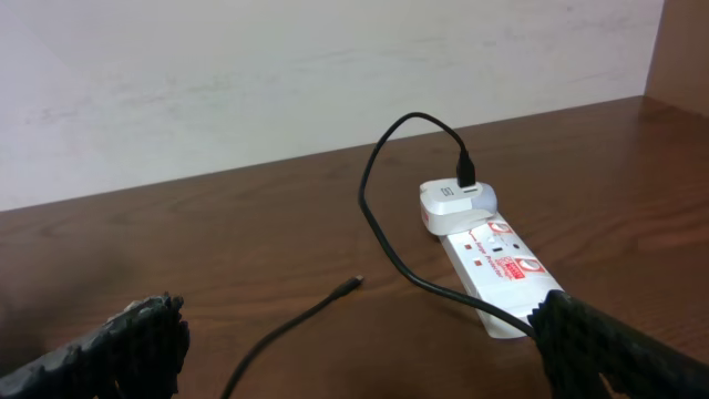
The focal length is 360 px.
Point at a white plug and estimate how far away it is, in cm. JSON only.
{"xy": [456, 208], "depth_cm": 33.0}
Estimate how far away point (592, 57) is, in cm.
58.2
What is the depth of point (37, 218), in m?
0.584
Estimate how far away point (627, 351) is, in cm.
6.6
